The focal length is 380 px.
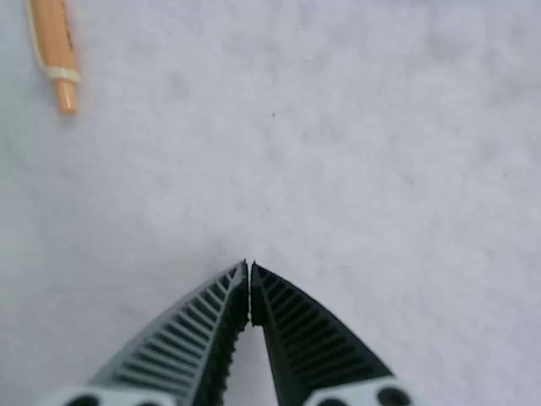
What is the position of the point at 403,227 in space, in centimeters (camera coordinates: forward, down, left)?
(16.1, 0.9, -5.6)

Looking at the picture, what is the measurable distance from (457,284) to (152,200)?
133 millimetres

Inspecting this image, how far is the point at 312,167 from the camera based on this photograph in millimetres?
160

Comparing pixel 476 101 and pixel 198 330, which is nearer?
pixel 198 330

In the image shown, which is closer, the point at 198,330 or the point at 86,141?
the point at 198,330

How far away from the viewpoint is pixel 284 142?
16.0 centimetres

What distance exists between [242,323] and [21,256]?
10.3 cm

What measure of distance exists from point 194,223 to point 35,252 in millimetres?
67

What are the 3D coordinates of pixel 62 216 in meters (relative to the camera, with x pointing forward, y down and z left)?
(0.159, 0.005, 0.087)

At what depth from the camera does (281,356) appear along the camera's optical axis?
0.091 m

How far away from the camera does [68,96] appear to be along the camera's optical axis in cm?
14.7

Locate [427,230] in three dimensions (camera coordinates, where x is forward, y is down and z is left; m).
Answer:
(0.161, 0.011, -0.065)

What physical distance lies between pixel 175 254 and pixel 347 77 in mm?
103

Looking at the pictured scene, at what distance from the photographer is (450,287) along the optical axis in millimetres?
161

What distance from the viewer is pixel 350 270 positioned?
16.1 centimetres

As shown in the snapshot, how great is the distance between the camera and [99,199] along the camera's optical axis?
0.159 meters

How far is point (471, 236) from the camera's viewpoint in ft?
0.527

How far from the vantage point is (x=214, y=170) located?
0.159 meters

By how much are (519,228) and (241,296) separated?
12.2cm

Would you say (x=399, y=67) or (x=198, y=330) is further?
(x=399, y=67)
